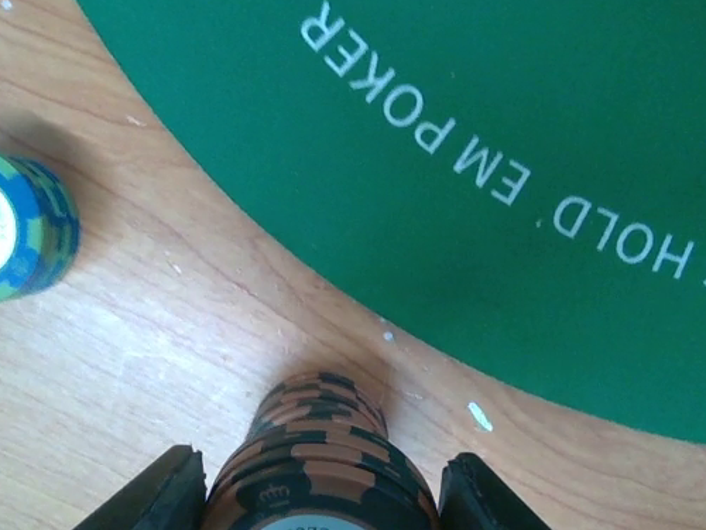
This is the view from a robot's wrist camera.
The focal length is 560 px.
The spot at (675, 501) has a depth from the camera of 163 millimeters.
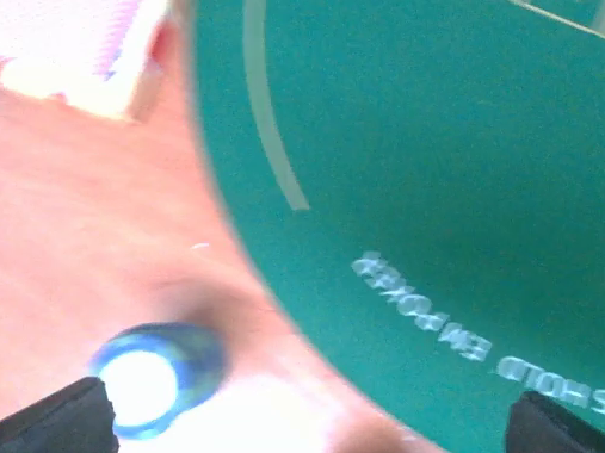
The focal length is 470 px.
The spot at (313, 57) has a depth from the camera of 244 millimeters.
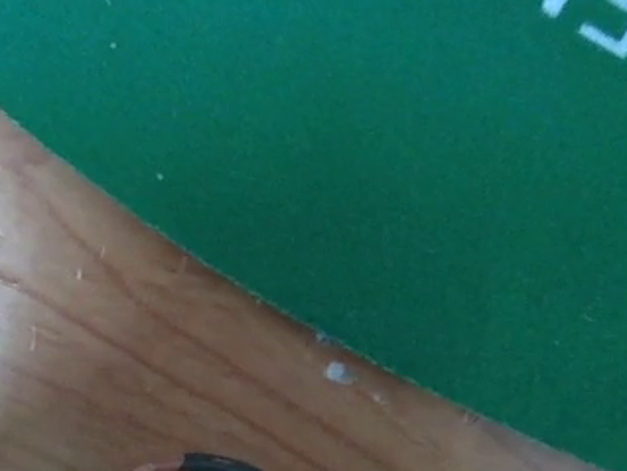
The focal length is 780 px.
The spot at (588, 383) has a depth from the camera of 99 millimeters.
